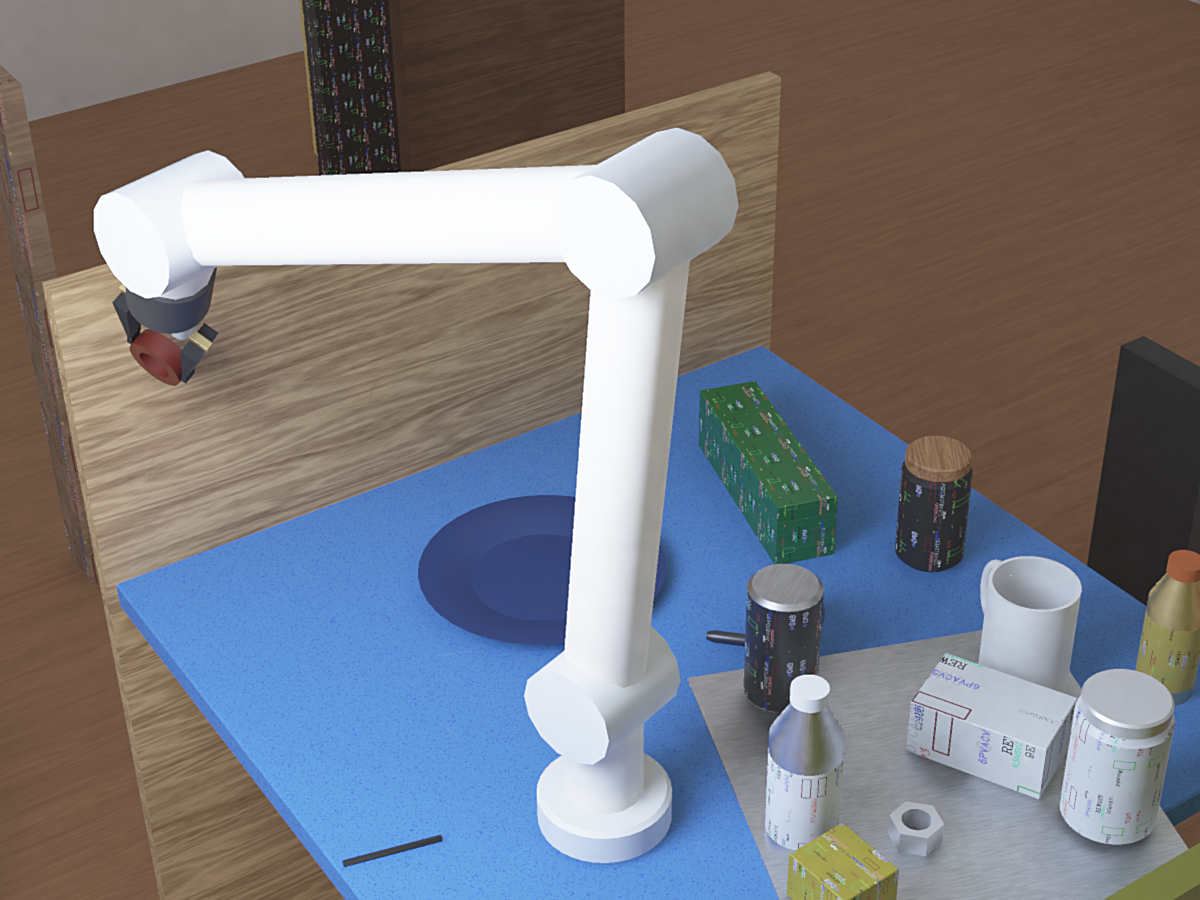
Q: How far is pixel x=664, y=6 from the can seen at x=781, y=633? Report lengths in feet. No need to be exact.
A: approx. 13 ft
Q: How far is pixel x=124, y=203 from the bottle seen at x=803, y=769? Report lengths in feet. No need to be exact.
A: approx. 2 ft
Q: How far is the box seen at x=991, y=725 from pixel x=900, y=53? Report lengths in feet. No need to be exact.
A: approx. 12 ft
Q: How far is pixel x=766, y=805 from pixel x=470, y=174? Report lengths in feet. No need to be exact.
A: approx. 2 ft
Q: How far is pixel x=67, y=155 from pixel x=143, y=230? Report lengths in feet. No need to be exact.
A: approx. 11 ft
